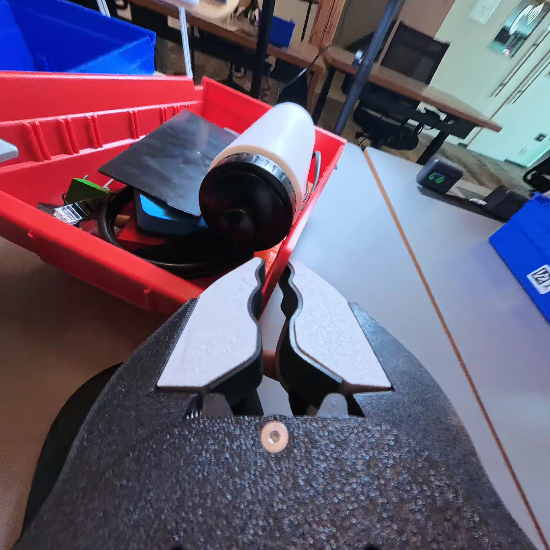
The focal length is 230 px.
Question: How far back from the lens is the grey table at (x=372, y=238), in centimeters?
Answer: 36.8

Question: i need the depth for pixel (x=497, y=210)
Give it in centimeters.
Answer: 55.9

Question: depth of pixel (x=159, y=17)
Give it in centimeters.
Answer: 125.8

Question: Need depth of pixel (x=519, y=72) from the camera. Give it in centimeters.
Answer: 353.0

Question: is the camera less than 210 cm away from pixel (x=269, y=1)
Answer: Yes

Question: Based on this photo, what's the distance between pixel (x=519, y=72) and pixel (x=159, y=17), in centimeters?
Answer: 520.9

